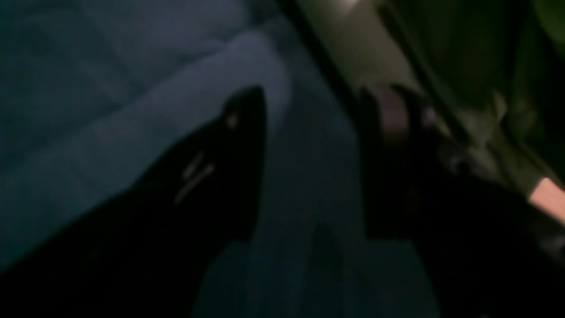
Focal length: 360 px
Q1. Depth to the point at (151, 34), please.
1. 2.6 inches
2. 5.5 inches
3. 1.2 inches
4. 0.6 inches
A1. 2

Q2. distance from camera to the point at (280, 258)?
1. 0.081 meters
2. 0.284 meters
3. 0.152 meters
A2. 3

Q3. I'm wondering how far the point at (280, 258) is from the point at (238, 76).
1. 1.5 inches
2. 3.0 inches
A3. 2

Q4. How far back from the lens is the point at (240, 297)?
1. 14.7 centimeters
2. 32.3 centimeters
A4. 1

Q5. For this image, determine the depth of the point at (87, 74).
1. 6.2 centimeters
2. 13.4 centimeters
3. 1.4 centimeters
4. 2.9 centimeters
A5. 2

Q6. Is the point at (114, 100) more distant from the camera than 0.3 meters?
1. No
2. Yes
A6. 1

